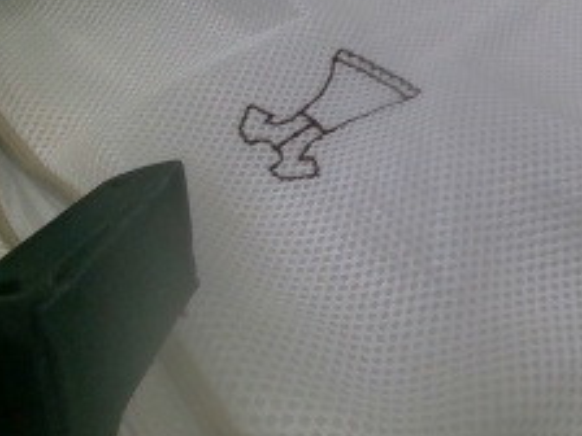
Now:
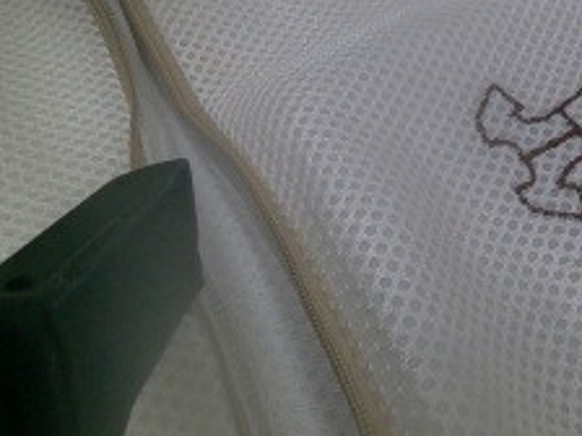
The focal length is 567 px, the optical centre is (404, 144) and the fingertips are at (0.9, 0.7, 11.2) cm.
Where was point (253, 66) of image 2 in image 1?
[79, 129]
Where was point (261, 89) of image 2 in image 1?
[85, 142]
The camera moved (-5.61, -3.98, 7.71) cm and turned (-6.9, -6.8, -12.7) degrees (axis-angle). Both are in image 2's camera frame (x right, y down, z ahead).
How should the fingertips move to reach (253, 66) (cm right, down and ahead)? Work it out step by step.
In image 1: (79, 129)
Lens distortion: small
Corrected for the turn = (79, 129) rotated by (6.9, 6.8, 12.7) degrees = (176, 2)
Shift in x = 176 - 253 = -77 px
Pixels from centre = 176 - 404 = -228 px
Depth = (focal length * move right - pixels from centre * move ahead) / shift = (567 * (-5.61) - (-228) * 7.71) / (-77) = (-3180.87 - (-1757.88)) / (-77) = -1422.99 / (-77) = 18.5 cm
Right of the camera = (x - centre x) * depth / focal length = (253 - 404) * 18.5 / 567 = -4.9 cm
Down from the camera = (y - centre y) * depth / focal length = (66 - 144) * 18.5 / 567 = -2.5 cm
From the fingertips = (right, down, depth) - fingertips = (-4.9, -2.5, 18.5) - (0.9, 0.7, 11.2) = (-5.8, -3.2, 7.3) cm
Is that point where the fingertips would close? no
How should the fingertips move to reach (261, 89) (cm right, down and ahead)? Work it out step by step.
In image 1: (85, 142)
Lens distortion: small
Corrected for the turn = (85, 142) rotated by (6.9, 6.8, 12.7) degrees = (179, 16)
Shift in x = 179 - 261 = -82 px
Pixels from centre = 179 - 404 = -225 px
Depth = (focal length * move right - pixels from centre * move ahead) / shift = (567 * (-5.61) - (-225) * 7.71) / (-82) = (-3180.87 - (-1734.75)) / (-82) = -1446.12 / (-82) = 17.6 cm
Right of the camera = (x - centre x) * depth / focal length = (261 - 404) * 17.6 / 567 = -4.4 cm
Down from the camera = (y - centre y) * depth / focal length = (89 - 144) * 17.6 / 567 = -1.7 cm
From the fingertips = (right, down, depth) - fingertips = (-4.4, -1.7, 17.6) - (0.9, 0.7, 11.2) = (-5.3, -2.4, 6.4) cm
Is that point where the fingertips would close? no
